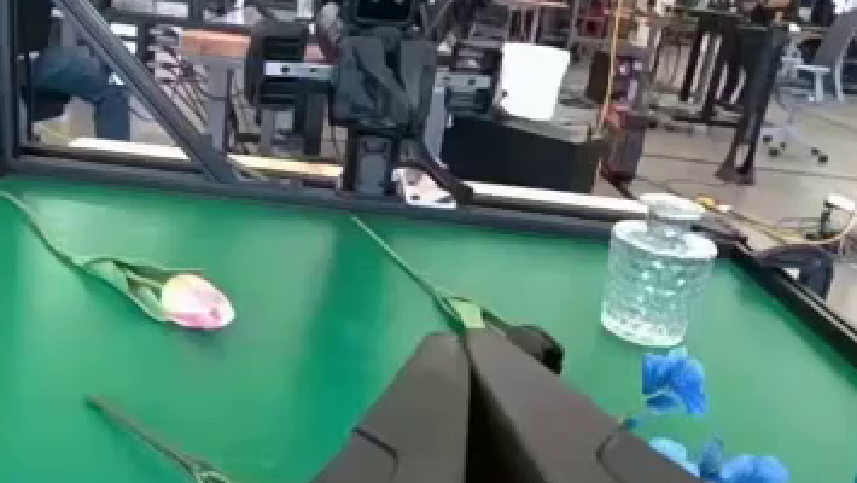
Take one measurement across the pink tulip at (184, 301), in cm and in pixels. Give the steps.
True span: about 4.6 cm
Edge pixels: (160, 301), (230, 301)
Span in the image = 230 - 160 = 70 px
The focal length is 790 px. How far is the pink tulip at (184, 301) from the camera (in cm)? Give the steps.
Distance = focal length * true span / span in the image = 790 * 4.6 / 70 = 51.9 cm
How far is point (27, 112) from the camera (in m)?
0.787
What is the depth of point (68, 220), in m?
0.671
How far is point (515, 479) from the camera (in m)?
0.078
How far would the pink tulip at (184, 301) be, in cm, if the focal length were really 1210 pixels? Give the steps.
Distance = focal length * true span / span in the image = 1210 * 4.6 / 70 = 79.5 cm
